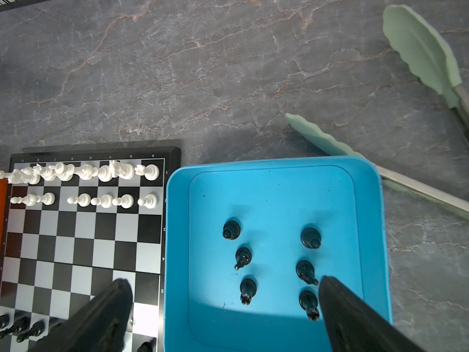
A pointer held at the black chessman @ <0, 323> should indicate the white pawn @ <149, 202>. Which way in the image does it aim horizontally, left or right?
=> right
In image pixel coordinates, with x growing rightward, does the black chessman @ <0, 323> have a larger x value than the white pawn @ <149, 202>?
=> no
Taking x to grow rightward, would the offset dx = x_centre - x_object for the board @ <71, 247> be negative or positive?
=> positive
